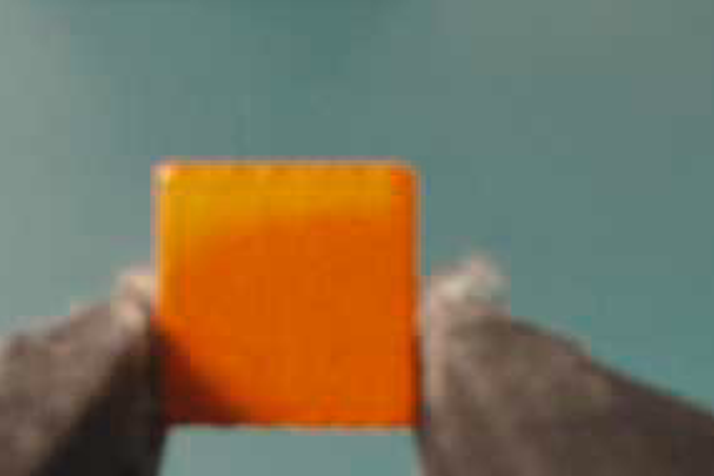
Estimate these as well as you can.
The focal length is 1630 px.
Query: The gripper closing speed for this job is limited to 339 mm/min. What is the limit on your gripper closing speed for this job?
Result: The gripper closing speed is limited to 339 mm/min.
Query: how wide is the small orange block at column 284, row 294, more than 0.044 m? (yes/no)
Result: no
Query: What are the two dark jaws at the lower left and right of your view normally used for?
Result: Gripping and holding objects
Query: Report the depth value at the small orange block at column 284, row 294.
Result: 0.144 m
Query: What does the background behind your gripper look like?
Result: A plain, blurry blue-green surface
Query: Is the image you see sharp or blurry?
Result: Blurry and low resolution
